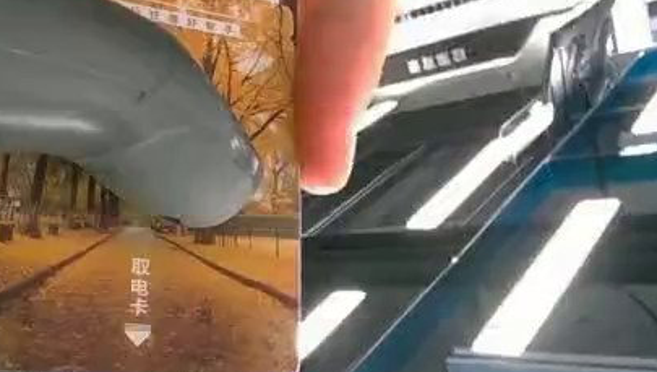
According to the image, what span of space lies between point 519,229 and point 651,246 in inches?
23.72

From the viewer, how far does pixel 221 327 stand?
11.4 cm

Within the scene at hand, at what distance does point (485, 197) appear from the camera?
162.01 inches

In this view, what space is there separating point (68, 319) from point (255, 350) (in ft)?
0.103

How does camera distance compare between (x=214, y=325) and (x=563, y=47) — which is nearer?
(x=214, y=325)

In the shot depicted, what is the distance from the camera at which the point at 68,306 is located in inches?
4.12

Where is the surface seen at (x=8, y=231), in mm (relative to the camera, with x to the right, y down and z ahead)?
(-50, 7, 104)

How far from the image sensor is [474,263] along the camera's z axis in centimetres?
329.0

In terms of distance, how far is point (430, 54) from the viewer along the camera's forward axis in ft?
20.008

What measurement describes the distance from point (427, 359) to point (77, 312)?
2.821 m

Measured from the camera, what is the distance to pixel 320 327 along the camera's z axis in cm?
332.2

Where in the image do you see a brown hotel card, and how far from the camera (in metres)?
[133, 250], 0.110 metres

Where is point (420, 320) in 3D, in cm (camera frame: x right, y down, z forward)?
(36.9, 55.2, 289.4)

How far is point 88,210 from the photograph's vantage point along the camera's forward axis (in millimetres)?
108

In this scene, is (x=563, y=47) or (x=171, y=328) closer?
(x=171, y=328)

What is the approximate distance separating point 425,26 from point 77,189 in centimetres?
634.9

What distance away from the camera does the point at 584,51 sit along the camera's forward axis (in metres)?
4.946
